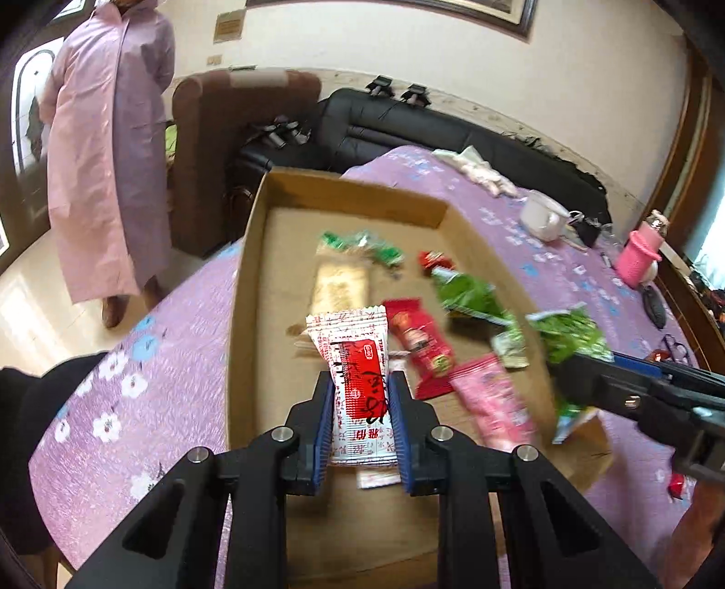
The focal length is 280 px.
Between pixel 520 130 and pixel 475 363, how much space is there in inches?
69.87

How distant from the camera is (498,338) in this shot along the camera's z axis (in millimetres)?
185

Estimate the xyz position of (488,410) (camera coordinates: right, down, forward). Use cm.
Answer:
(7.2, 6.6, 13.9)

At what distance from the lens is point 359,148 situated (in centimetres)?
138.9

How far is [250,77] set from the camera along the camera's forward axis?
90.7cm

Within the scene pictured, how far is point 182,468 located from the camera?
0.181 ft

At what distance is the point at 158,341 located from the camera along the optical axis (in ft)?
0.447

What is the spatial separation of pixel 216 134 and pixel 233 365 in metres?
1.243

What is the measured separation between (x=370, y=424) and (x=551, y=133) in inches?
75.37

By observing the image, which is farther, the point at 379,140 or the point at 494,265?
the point at 379,140

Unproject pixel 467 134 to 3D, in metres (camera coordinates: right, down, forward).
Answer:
(0.563, -0.865, 1.264)

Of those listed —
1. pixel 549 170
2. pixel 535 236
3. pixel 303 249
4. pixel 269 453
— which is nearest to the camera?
pixel 269 453

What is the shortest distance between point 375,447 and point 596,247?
72.2cm

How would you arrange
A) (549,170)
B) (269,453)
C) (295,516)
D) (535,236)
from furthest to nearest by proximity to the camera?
(549,170), (535,236), (295,516), (269,453)

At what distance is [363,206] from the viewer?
28.7 cm

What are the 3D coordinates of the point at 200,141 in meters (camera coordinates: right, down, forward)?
(-0.663, -0.637, 0.893)

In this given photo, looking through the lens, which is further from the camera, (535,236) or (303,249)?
(535,236)

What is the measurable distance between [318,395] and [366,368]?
2.7 centimetres

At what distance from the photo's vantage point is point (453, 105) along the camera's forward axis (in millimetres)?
1348

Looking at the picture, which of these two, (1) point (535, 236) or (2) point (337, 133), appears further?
(2) point (337, 133)

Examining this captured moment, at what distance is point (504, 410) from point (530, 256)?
0.279 m

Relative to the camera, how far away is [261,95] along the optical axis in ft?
3.399

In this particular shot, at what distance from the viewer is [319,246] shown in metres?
0.230
